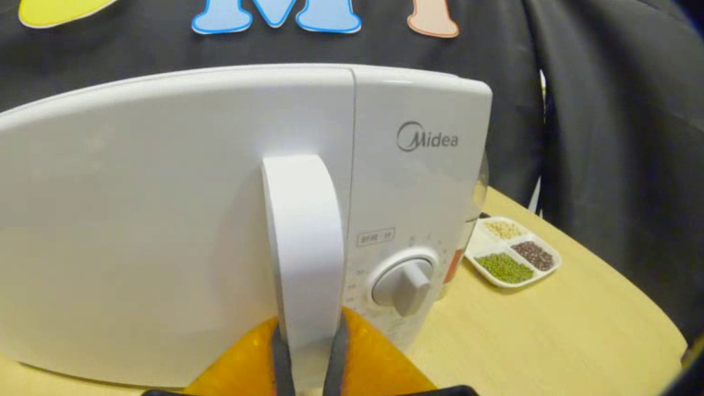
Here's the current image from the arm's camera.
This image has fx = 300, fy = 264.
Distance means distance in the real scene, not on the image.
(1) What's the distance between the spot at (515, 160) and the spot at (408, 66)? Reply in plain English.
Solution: The real-world distance between the spot at (515, 160) and the spot at (408, 66) is approximately 50.3 centimeters.
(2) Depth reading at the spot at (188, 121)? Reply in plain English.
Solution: The spot at (188, 121) appears at a camera distance of 8.4 centimeters.
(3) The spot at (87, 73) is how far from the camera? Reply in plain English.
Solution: The distance from the camera to the spot at (87, 73) is 35.5 centimeters.
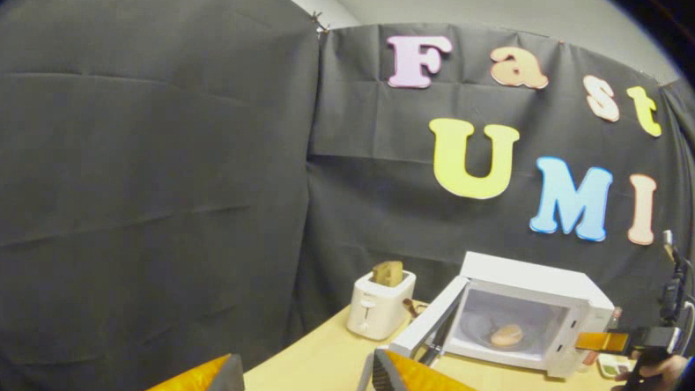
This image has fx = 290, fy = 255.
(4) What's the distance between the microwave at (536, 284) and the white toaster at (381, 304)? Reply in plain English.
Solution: The real-world distance between the microwave at (536, 284) and the white toaster at (381, 304) is approximately 42.7 centimeters.
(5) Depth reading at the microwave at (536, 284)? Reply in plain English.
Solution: The microwave at (536, 284) appears at a camera distance of 56.0 centimeters.
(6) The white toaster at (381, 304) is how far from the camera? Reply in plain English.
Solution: The distance from the camera to the white toaster at (381, 304) is 70.8 centimeters.
